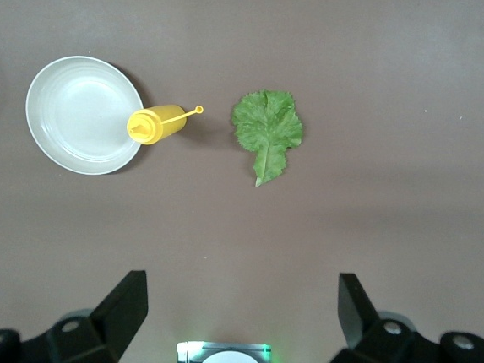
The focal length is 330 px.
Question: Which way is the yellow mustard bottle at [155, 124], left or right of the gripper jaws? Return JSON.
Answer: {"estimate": "left"}

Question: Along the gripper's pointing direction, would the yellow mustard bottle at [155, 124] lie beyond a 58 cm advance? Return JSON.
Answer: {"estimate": false}

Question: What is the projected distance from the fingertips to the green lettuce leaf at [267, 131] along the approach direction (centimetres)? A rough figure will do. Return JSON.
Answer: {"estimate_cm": 41}

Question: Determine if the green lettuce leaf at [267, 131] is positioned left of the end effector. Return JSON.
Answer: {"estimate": false}

